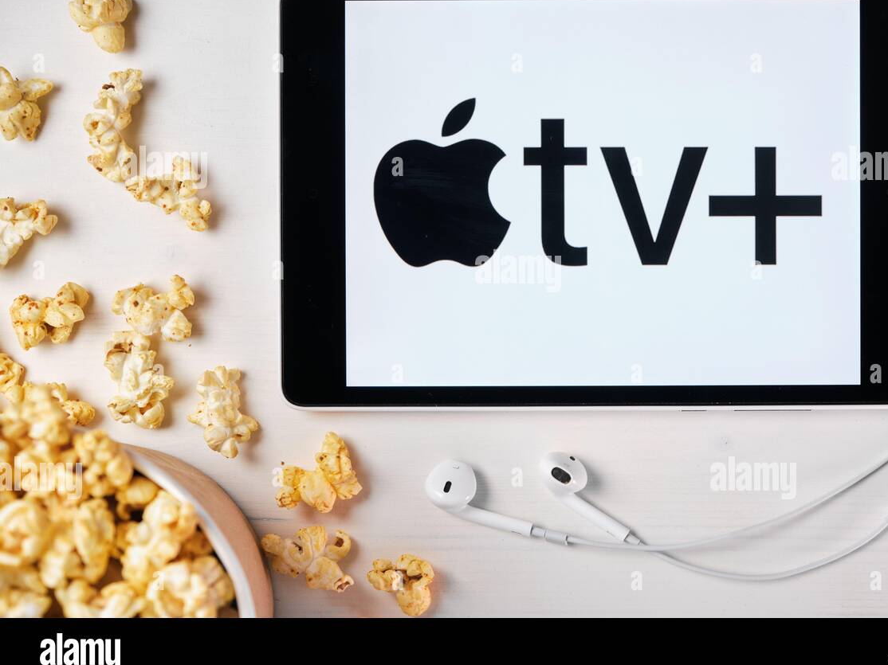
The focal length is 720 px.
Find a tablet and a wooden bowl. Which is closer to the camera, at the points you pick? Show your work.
Tablet: at (602, 192), depth: about 23.1 cm
Wooden bowl: at (214, 526), depth: about 18.9 cm
Compare the depths: 18.9 < 23.1
Answer: wooden bowl
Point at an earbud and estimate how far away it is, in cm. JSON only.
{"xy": [460, 495], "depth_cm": 23.0}
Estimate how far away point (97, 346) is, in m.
0.237
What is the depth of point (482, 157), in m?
0.231
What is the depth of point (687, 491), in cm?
23.8
